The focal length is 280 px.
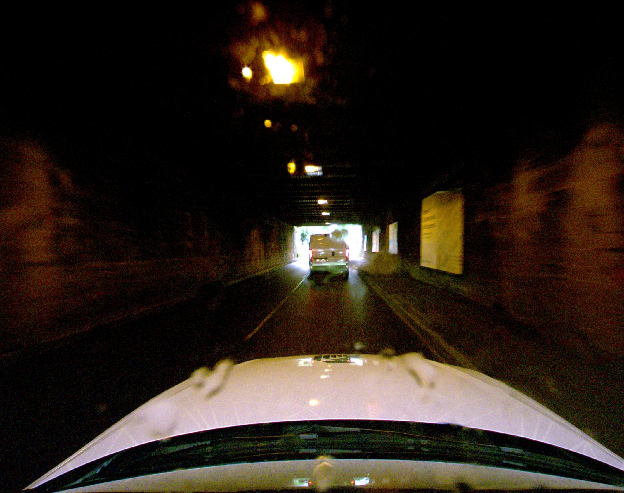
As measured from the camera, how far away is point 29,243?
5261mm

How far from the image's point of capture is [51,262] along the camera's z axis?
5636 mm

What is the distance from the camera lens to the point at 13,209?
5.02 meters

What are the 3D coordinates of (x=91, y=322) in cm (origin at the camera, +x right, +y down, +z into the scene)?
(-428, 146, 590)

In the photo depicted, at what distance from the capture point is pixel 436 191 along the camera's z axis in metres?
9.11

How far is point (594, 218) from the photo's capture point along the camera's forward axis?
342cm

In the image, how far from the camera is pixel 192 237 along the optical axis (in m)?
10.8

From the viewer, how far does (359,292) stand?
30.2 feet

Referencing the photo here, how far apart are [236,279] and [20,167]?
28.3ft

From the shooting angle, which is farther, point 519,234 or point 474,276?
point 474,276

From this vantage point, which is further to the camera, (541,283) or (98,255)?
(98,255)

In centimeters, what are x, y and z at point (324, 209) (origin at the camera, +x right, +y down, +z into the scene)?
(107, -291, 2263)

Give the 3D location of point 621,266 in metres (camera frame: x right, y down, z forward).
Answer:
(3.66, 0.23, 3.07)

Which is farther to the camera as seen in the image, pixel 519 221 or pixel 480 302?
pixel 480 302

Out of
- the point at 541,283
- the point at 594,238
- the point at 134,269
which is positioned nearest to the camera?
the point at 594,238

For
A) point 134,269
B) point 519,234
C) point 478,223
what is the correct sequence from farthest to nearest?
1. point 134,269
2. point 478,223
3. point 519,234

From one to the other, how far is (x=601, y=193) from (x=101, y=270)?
9090 millimetres

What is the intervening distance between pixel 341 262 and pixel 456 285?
6.63 metres

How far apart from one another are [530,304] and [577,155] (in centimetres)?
242

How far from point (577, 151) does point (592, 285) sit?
6.06 feet

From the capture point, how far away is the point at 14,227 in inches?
198

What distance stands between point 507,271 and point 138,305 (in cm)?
853

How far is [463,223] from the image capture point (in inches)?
281
